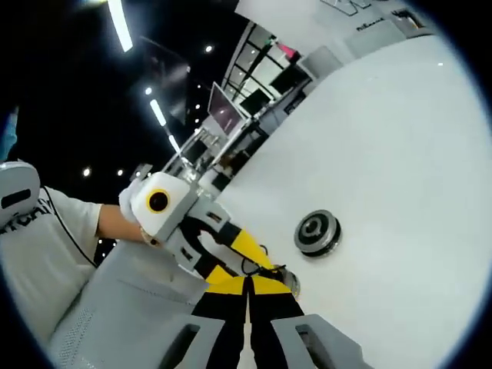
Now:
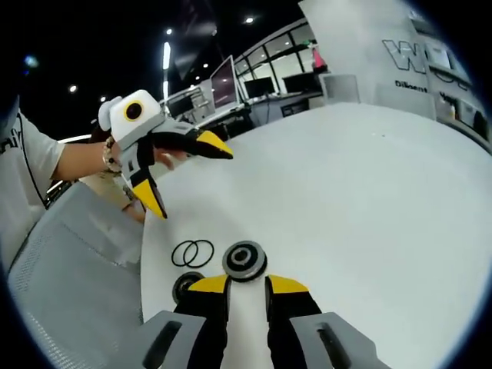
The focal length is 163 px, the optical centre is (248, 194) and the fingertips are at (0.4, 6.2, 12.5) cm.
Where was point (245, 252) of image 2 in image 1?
[315, 222]
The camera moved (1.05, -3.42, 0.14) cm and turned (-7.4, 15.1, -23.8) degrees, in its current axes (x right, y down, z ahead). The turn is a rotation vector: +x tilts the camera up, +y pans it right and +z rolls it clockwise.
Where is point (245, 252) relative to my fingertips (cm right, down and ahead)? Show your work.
Same point in image 1: (315, 222)
Lens distortion: small
Without the rotation = (315, 222) rotated by (7.4, -15.1, 23.8) degrees = (258, 214)
Disparity in y = 214 - 252 = -38 px
Pixels from centre = 214 - 194 = 20 px
Depth = (focal length * move down - pixels from centre * move ahead) / disparity = (163 * (-3.42) - 20 * 0.14) / (-38) = (-557.46 - 2.8) / (-38) = -560.26 / (-38) = 14.7 cm
Right of the camera ≈ -0.2 cm
Down from the camera ≈ 5.5 cm
Offset = (right, down, depth) - fingertips = (-0.2, 5.5, 14.7) - (0.4, 6.2, 12.5) = (-0.6, -0.7, 2.2) cm
Between the fingers? no
